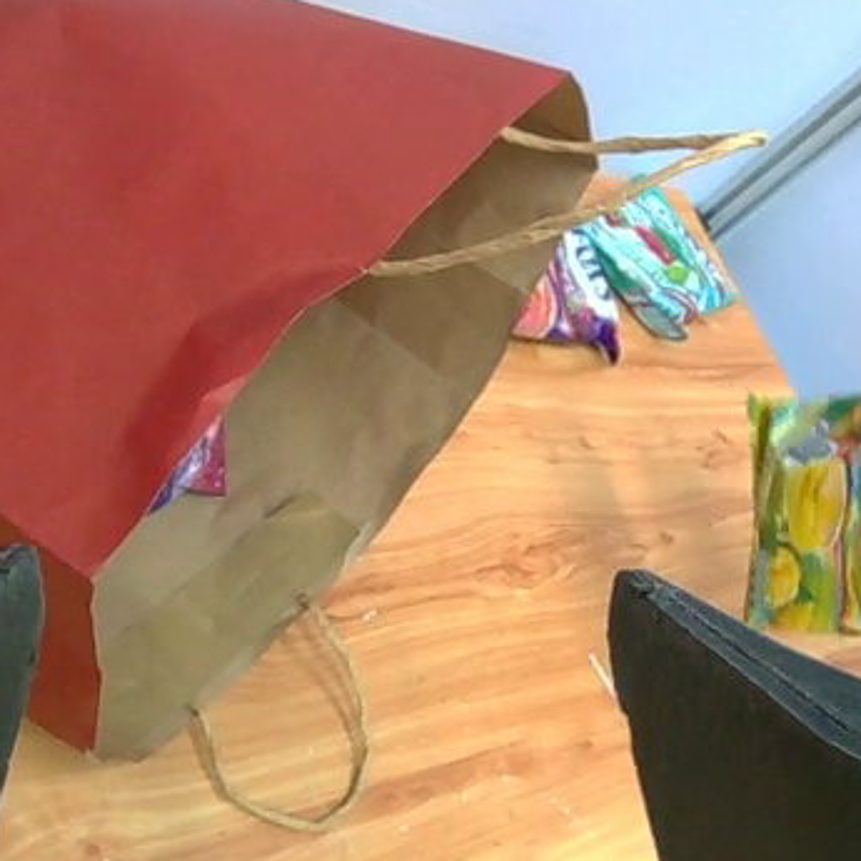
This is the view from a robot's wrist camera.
The distance separating the bag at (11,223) from the fingertips is 0.176 meters.
